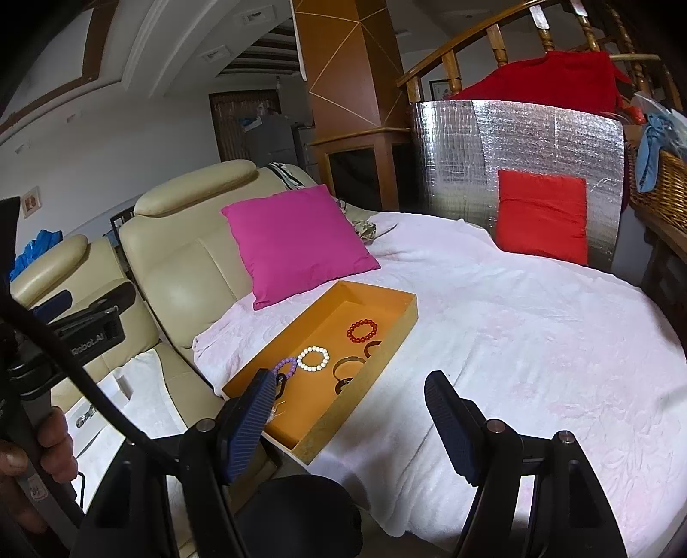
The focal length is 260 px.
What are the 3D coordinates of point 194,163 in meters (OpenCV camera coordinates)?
(-2.480, -2.255, 3.313)

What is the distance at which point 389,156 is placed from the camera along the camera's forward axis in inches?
39.54

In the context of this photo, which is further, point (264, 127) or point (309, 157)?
point (309, 157)

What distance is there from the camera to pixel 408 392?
1.303 ft

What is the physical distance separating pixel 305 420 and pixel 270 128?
4746 millimetres

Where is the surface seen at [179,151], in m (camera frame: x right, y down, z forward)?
(-2.671, -2.403, 3.036)

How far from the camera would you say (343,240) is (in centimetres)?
78.8

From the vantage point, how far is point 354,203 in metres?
1.246

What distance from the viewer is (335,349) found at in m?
0.510

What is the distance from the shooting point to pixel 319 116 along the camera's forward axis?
105.8cm

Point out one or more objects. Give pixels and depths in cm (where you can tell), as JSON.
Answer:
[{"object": "orange tray", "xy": [404, 300], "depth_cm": 52.7}, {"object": "bracelets", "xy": [315, 358]}]

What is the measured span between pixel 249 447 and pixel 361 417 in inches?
12.93

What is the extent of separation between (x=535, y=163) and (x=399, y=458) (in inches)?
45.85

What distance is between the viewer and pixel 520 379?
35.8cm

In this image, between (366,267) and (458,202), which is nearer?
(366,267)

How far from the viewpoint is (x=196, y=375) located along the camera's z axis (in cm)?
56.9

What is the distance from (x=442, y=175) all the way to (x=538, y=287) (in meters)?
0.777
